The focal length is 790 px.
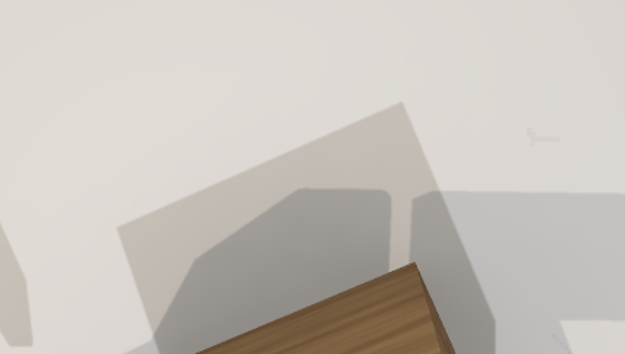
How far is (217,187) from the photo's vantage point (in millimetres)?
129

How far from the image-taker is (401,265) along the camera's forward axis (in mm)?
132

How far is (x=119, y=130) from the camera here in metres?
0.13

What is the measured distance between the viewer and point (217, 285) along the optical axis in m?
0.13

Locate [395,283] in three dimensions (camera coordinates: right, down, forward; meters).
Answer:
(0.013, 0.017, 0.127)

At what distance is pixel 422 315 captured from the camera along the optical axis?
0.11 m

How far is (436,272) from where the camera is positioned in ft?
0.43

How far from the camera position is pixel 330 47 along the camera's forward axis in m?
0.12

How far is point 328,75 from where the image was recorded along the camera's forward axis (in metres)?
0.12

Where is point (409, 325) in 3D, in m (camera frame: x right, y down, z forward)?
(0.014, 0.021, 0.112)

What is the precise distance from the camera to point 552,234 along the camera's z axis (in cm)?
13.0
